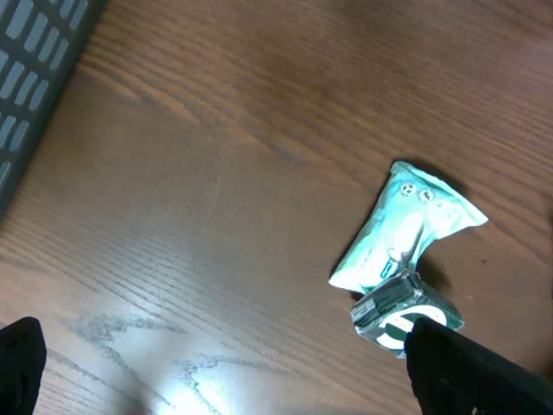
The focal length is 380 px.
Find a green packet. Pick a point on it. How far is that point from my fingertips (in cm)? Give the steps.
Where the fingertips would meet: at (217, 341), depth ≈ 9.5 cm
Green packet: at (404, 300), depth ≈ 28.9 cm
Forward = object depth − fingertip depth = 28.9 − 9.5 = 19.4 cm
Right of the fingertips ≈ 14.4 cm
Down from the fingertips ≈ 3.8 cm
Straight-line distance = √(forward² + right² + down²) = √(19.4² + 14.4² + 3.8²) = 24.5 cm
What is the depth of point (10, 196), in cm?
34.0
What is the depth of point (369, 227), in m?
0.326
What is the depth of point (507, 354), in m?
0.341
